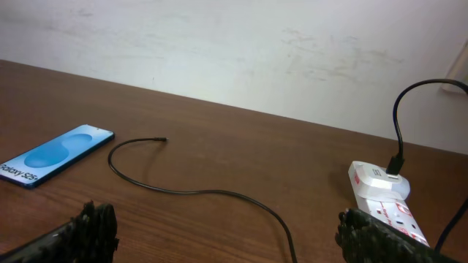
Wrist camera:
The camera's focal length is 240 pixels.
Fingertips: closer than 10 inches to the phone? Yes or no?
no
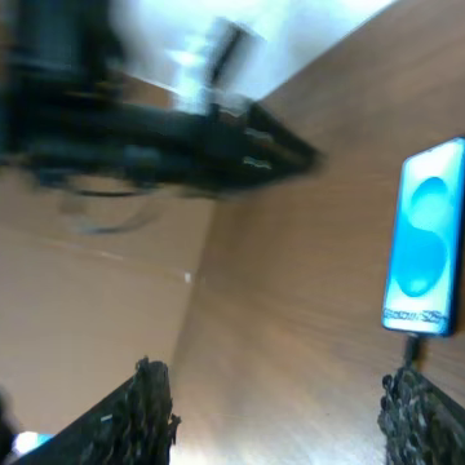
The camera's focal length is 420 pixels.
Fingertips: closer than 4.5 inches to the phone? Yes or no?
no
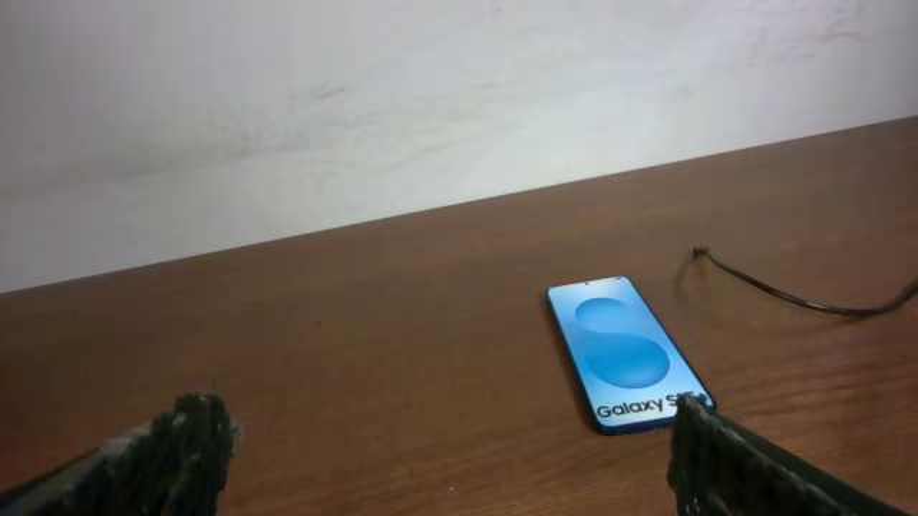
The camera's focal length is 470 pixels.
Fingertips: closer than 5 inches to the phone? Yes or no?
no
